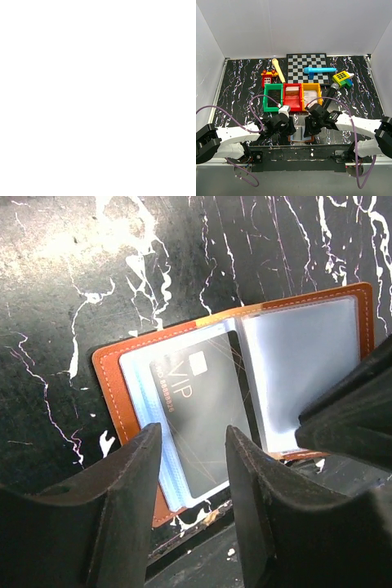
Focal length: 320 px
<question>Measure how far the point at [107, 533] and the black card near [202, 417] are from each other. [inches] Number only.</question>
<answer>4.6</answer>
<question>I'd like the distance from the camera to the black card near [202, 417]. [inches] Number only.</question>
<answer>6.9</answer>
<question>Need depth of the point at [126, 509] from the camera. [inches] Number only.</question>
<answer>3.1</answer>
